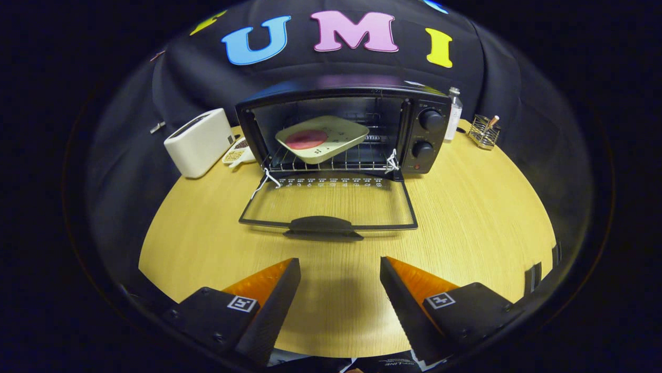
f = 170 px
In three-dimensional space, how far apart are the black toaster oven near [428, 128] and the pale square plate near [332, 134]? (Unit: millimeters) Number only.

162

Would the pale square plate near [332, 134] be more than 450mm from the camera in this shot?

no

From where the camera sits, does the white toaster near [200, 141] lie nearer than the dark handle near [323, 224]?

no

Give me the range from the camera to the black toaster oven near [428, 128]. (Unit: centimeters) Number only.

21.3

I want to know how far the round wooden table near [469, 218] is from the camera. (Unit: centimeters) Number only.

23.8

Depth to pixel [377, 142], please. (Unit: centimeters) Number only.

35.8

